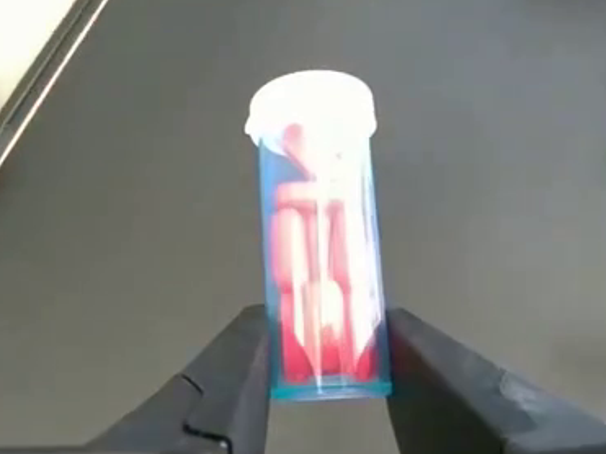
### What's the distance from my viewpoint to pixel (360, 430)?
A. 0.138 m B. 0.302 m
B

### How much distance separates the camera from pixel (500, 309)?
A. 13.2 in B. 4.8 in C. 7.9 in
A

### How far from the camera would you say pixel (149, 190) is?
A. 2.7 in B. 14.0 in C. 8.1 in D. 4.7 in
B

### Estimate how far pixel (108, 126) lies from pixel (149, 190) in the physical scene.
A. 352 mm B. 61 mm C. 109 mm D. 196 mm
B

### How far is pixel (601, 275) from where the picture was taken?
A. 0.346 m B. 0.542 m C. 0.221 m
A

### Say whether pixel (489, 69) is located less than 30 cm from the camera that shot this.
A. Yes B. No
B

